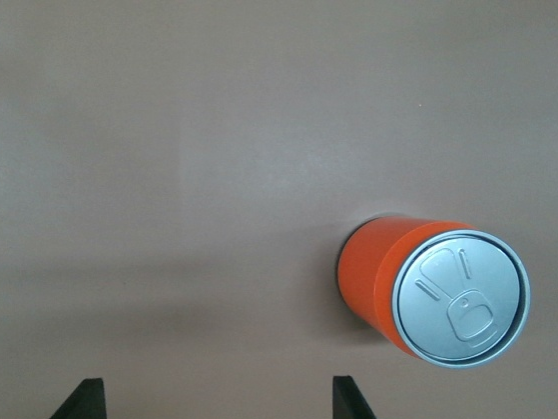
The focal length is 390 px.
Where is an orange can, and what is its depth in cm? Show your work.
Position in the image: (438, 285)
Opposite edges: (407, 352), (459, 222)
Apparent size = sqrt((459 - 407)**2 + (352 - 222)**2) = 140 px
Real size ~ 16.6 cm
Depth = focal length * real size / apparent size = 390 * 16.6 / 140 = 46.2 cm
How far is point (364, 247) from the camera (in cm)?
55.5
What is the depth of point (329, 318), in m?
0.649
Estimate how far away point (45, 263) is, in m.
0.622
